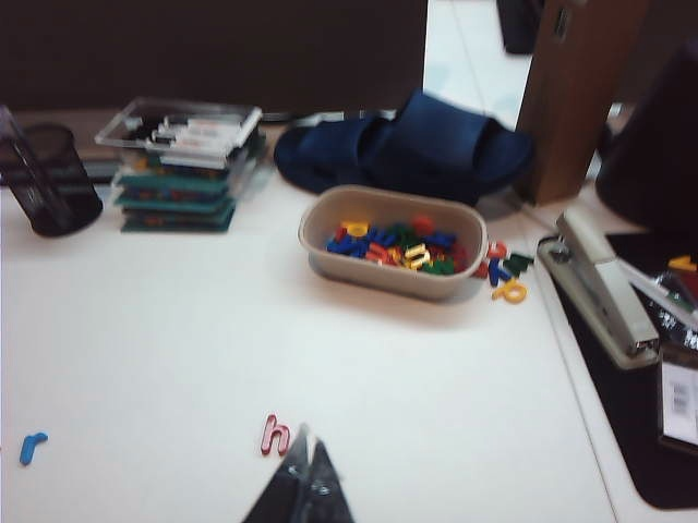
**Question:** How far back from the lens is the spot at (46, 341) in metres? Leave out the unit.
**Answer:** 0.484

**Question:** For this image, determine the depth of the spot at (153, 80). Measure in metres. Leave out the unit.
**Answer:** 0.698

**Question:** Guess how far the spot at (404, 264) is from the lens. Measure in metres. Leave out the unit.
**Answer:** 0.520

